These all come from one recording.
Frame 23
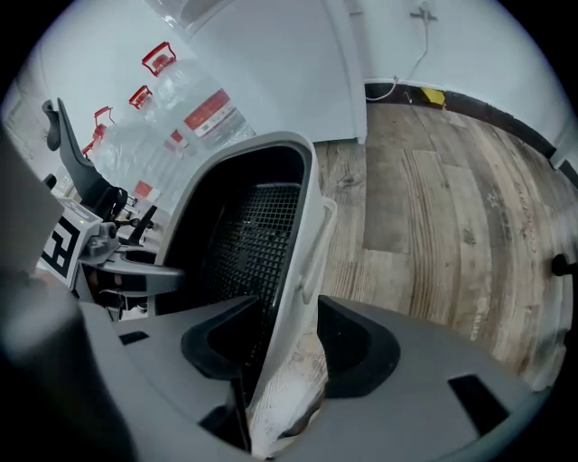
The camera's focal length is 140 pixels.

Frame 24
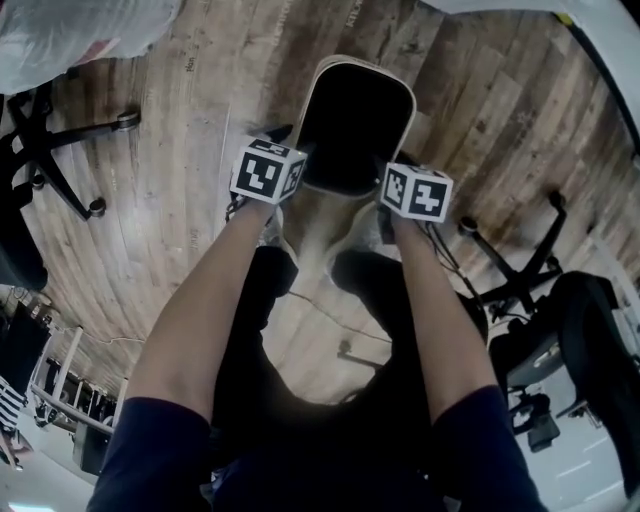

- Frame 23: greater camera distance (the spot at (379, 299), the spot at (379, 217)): the spot at (379, 217)
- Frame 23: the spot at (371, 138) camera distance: 28.3 centimetres
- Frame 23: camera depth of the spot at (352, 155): 28.6 centimetres
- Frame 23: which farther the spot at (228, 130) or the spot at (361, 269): the spot at (228, 130)
